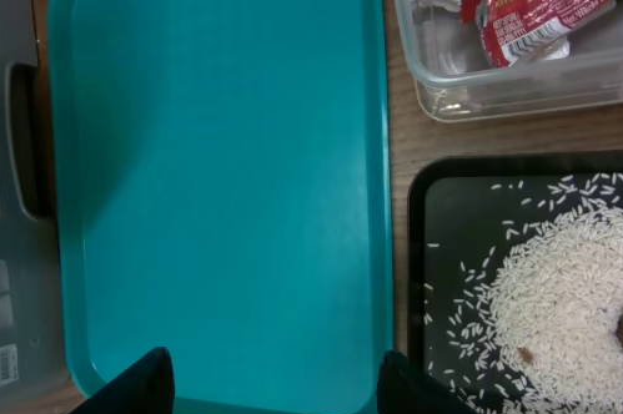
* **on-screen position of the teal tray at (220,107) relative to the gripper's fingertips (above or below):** above
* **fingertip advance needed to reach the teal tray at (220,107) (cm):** 27
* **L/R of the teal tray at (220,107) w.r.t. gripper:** left
